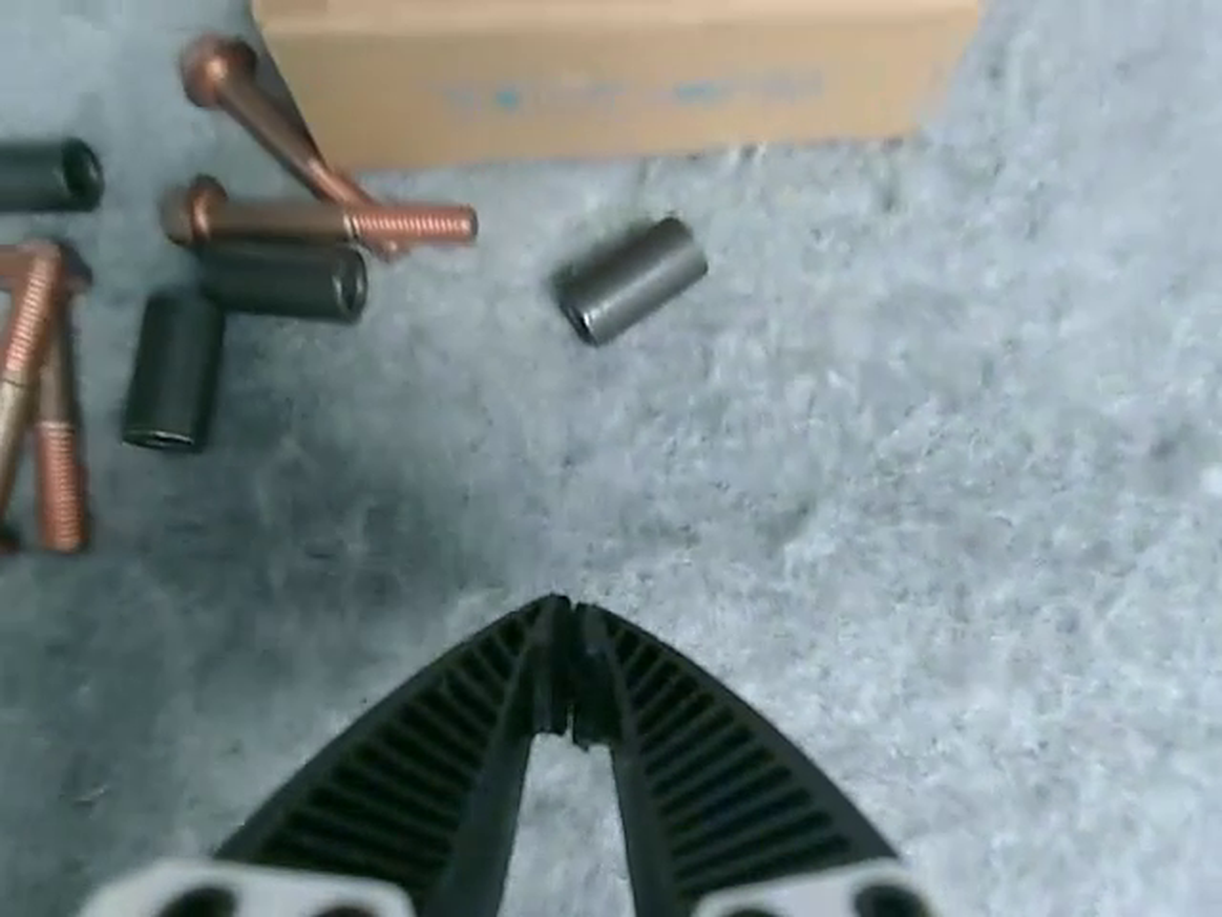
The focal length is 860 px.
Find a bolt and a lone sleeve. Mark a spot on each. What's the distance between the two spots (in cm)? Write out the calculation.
Bolt: pixel (316, 218), depth ≈ 20.4 cm
Lone sleeve: pixel (631, 281), depth ≈ 20.1 cm
Gap across the image ≈ 7.6 cm
Depth gap = 20.4 - 20.1 = 0.3 cm
Straight-line distance = √(gap across the image² + depth gap²) = √(7.6² + 0.3²) = 7.6 cm
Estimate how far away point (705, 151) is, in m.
0.23
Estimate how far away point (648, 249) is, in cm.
20.3
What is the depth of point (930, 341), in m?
0.21
